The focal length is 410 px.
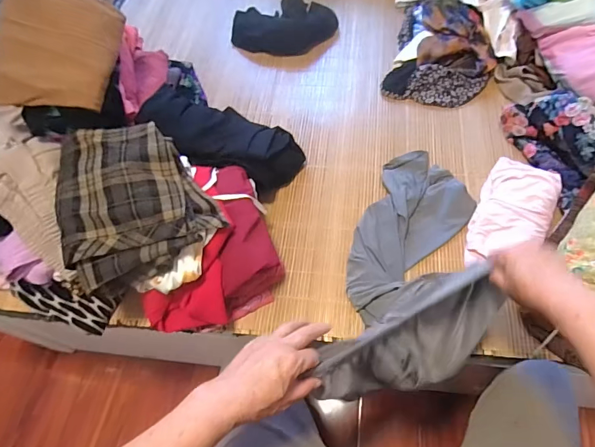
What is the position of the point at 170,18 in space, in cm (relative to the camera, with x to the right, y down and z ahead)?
(-33.4, -54.6, 111.3)

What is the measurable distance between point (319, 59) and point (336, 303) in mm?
633

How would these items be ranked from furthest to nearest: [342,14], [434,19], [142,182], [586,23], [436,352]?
[342,14] > [434,19] > [586,23] > [142,182] > [436,352]

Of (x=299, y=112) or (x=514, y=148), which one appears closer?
(x=514, y=148)

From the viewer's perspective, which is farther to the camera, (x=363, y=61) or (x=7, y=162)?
(x=363, y=61)

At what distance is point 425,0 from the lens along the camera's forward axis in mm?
1038

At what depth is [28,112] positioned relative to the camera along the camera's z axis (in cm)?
70.5

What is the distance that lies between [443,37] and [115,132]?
0.752 m

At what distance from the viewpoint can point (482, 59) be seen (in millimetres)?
914

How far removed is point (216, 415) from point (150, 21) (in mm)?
1039

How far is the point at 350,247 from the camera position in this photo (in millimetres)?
764

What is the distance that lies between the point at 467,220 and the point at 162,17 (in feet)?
3.089

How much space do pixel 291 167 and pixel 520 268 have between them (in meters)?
0.510

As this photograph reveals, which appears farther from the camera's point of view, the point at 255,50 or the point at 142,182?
the point at 255,50

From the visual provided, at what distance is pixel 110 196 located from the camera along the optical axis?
0.636 metres

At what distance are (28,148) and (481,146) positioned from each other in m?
0.861

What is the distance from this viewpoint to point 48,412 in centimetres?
108.5

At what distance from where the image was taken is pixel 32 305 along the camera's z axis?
2.446 ft

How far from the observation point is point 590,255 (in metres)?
0.603

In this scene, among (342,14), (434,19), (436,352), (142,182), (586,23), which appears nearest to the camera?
(436,352)

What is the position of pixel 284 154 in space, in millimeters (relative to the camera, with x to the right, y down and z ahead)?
(-25, -140, 825)

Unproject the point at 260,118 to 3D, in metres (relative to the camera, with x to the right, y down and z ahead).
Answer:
(-0.082, -0.240, 0.941)

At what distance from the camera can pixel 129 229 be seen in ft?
2.053
